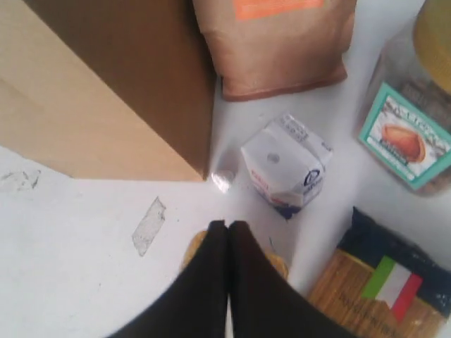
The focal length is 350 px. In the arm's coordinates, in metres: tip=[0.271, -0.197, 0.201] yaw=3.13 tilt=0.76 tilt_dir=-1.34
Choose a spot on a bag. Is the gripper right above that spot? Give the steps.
Bag: pixel (273, 47)
Where the gripper would land: (276, 271)
Gap right in the image ≈ 0.013 m
Gap up in the image ≈ 0.168 m
Image right, in the arm's axes = (cos(yaw), sin(yaw)) = (cos(3.13), sin(3.13)) = (-1.000, 0.012)
Image up, in the arm's axes = (-sin(yaw), cos(yaw)) = (-0.012, -1.000)
Move = gap right × image right + gap up × image up = 0.013 × (-1.000, 0.012) + 0.168 × (-0.012, -1.000) = (-0.015, -0.168) m
Target = tip + move = (0.271, -0.197) + (-0.015, -0.168) = (0.256, -0.365) m
Length of the move = √((-0.015)² + (-0.168)²) = 0.169 m
Lined up (within 0.02 m)? 0.169 ≥ 0.02, so no
